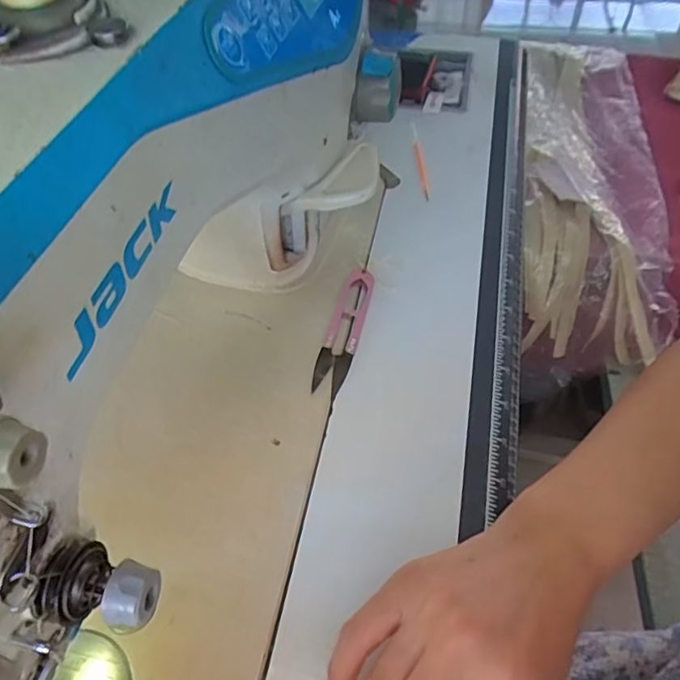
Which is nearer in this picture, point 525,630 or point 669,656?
point 525,630

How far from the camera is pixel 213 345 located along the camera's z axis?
1.267ft

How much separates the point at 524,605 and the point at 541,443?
870mm

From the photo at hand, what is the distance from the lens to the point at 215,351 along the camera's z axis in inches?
15.09

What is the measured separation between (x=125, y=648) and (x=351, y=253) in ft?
0.918

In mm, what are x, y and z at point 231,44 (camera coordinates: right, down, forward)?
(-41, -112, 219)

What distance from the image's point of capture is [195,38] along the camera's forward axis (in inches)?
8.00

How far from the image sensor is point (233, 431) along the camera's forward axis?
0.345m

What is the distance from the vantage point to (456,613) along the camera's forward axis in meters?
0.223

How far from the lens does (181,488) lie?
32.3 centimetres

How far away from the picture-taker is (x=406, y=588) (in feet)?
0.792

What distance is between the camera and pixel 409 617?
23.3 cm

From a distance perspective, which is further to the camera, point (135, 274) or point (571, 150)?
point (571, 150)

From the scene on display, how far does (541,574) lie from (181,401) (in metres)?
0.225

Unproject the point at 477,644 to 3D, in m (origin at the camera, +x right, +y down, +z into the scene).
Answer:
(0.051, 0.112, 0.213)

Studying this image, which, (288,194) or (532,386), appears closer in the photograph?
(288,194)

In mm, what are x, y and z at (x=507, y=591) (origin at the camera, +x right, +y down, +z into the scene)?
(68, 103, 236)

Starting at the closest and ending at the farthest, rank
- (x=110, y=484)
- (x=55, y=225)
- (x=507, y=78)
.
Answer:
(x=55, y=225) → (x=110, y=484) → (x=507, y=78)

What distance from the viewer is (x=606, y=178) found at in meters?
0.711

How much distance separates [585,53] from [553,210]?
0.215 meters

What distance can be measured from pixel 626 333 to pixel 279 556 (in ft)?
1.603

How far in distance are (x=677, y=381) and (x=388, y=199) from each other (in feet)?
0.815

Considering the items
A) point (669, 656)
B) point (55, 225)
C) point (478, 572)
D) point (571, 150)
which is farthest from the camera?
point (571, 150)
